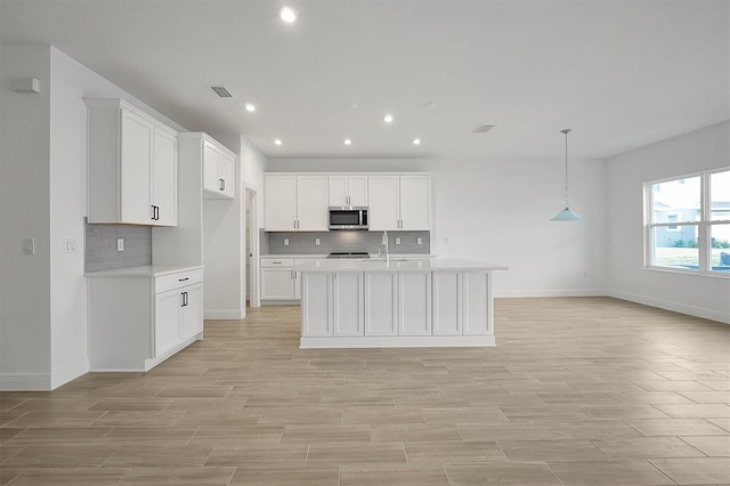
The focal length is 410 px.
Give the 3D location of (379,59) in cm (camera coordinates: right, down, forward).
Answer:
(13, -165, 368)

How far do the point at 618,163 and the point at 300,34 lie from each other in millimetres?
7322

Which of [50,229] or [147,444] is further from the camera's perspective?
[50,229]

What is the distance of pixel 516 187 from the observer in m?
8.42

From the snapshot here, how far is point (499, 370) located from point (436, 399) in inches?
38.8

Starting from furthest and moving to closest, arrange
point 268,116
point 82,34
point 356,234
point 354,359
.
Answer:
point 356,234 > point 268,116 > point 354,359 > point 82,34

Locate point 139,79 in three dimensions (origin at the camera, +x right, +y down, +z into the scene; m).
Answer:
(-2.28, -1.66, 4.15)

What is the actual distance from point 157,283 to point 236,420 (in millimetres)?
1800

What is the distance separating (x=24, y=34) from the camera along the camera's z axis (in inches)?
126

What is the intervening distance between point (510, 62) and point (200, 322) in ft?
14.4

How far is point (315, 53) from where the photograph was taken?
3549mm

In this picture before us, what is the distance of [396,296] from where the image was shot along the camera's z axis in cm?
464

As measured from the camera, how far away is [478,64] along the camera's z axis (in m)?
3.78

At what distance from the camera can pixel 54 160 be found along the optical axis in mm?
3430

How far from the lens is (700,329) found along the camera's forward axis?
5379 millimetres

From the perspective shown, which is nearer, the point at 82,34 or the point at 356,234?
the point at 82,34

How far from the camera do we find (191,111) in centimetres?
520

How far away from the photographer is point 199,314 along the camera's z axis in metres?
4.91

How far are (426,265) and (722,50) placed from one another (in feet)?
10.8

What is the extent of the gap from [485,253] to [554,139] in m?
2.63

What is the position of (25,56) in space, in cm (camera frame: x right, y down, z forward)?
(-280, -154, 337)

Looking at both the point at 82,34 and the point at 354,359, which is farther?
the point at 354,359

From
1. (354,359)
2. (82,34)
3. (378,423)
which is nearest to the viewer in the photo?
(378,423)
